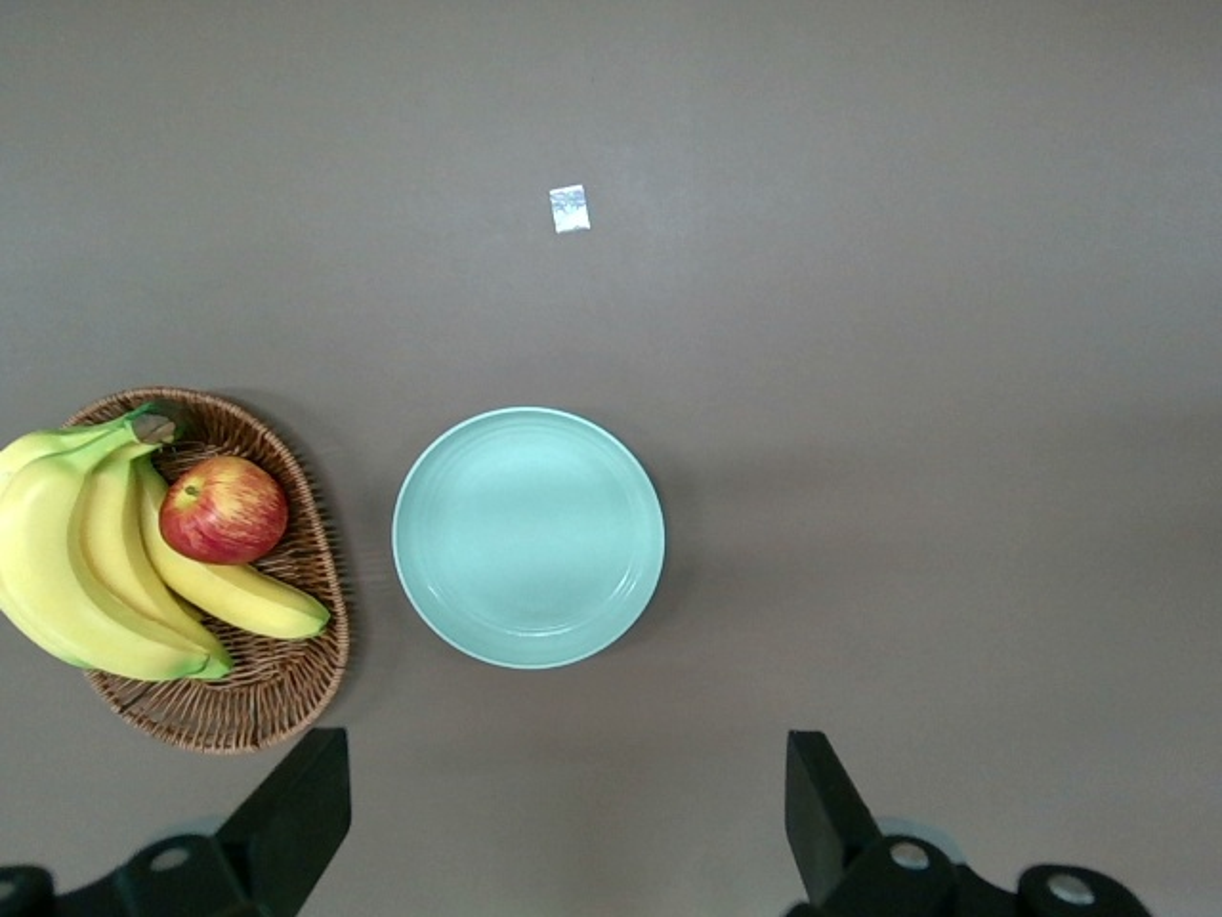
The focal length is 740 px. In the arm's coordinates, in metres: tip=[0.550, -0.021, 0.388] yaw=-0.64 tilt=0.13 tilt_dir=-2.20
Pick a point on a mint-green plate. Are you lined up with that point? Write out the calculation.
Mint-green plate: pixel (527, 539)
Where the gripper would land: (601, 441)
Gap right in the picture ≈ -0.057 m
Gap up in the picture ≈ -0.076 m
Picture right, in the arm's axes = (cos(yaw), sin(yaw)) = (cos(-0.64), sin(-0.64)) = (0.802, -0.597)
Picture up, in the arm's axes = (-sin(yaw), cos(yaw)) = (0.597, 0.802)
Move = gap right * picture right + gap up * picture up = -0.057 * (0.802, -0.597) + (-0.076) * (0.597, 0.802) = (-0.091, -0.027) m
Target = tip + move = (0.550, -0.021) + (-0.091, -0.027) = (0.459, -0.048) m
Length of the move = sqrt((-0.091)^2 + (-0.027)^2) = 0.095 m
Lined up (within 0.02 m)? 0.095 >= 0.02, so no
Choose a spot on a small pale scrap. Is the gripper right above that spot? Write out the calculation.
Small pale scrap: pixel (569, 214)
Where the gripper would land: (601, 441)
Gap right in the picture ≈ -0.019 m
Gap up in the picture ≈ 0.159 m
Picture right, in the arm's axes = (cos(yaw), sin(yaw)) = (cos(-0.64), sin(-0.64)) = (0.802, -0.597)
Picture up, in the arm's axes = (-sin(yaw), cos(yaw)) = (0.597, 0.802)
Move = gap right * picture right + gap up * picture up = -0.019 * (0.802, -0.597) + 0.159 * (0.597, 0.802) = (0.080, 0.139) m
Target = tip + move = (0.550, -0.021) + (0.080, 0.139) = (0.630, 0.118) m
Length of the move = sqrt(0.080^2 + 0.139^2) = 0.160 m
Lined up (within 0.02 m)? 0.160 >= 0.02, so no
